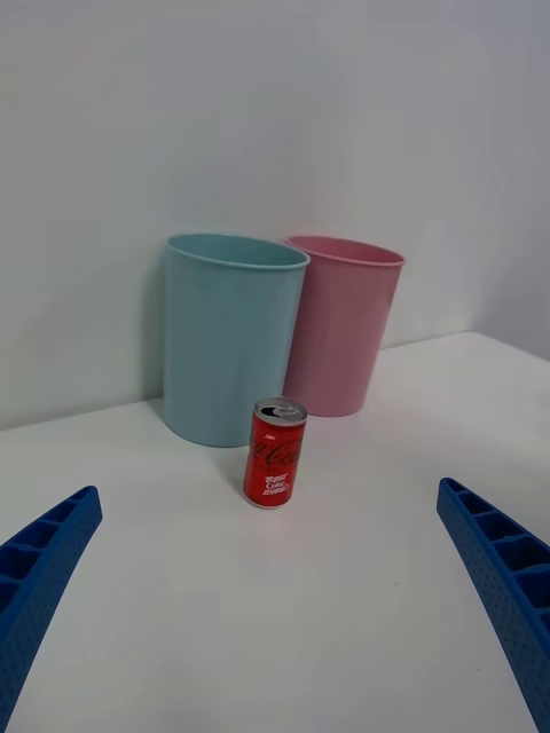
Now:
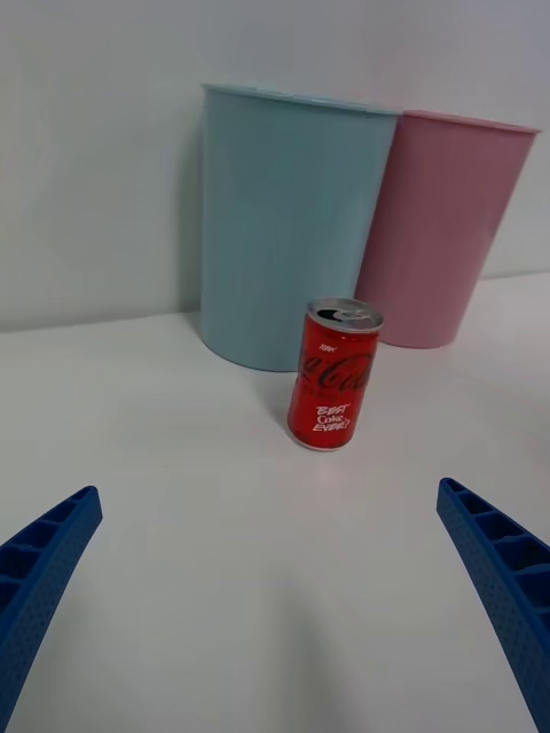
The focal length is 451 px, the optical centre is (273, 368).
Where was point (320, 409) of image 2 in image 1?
[267, 479]
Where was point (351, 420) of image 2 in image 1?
[290, 484]
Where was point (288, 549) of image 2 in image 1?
[254, 582]
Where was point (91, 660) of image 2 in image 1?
[135, 671]
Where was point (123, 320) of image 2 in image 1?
[97, 411]
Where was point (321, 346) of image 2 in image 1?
[266, 435]
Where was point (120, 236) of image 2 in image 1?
[96, 346]
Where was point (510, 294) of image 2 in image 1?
[405, 361]
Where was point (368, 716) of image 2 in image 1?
[315, 678]
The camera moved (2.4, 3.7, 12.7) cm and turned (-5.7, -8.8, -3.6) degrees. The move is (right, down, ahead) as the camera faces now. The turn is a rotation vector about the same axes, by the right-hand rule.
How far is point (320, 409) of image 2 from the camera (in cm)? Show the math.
Same point in image 1: (267, 479)
Lens distortion: small
With the camera's turn undone = (267, 479) rotated by (5.7, 8.8, 3.6) degrees = (331, 435)
Parallax in y = 435 - 409 = 26 px
Pixels from centre = 435 - 368 = 67 px
Depth = (focal length * move down - pixels from centre * move ahead) / parallax = (451 * 3.7 - 67 * 12.7) / 26 = (1668.7 - 850.9) / 26 = 817.8 / 26 = 31.5 cm
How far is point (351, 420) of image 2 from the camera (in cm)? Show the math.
Same point in image 1: (290, 484)
Lens distortion: small
With the camera's turn undone = (290, 484) rotated by (5.7, 8.8, 3.6) degrees = (353, 442)
Parallax in y = 442 - 420 = 22 px
Pixels from centre = 442 - 368 = 74 px
Depth = (focal length * move down - pixels from centre * move ahead) / parallax = (451 * 3.7 - 74 * 12.7) / 22 = (1668.7 - 939.8) / 22 = 728.9 / 22 = 33.1 cm
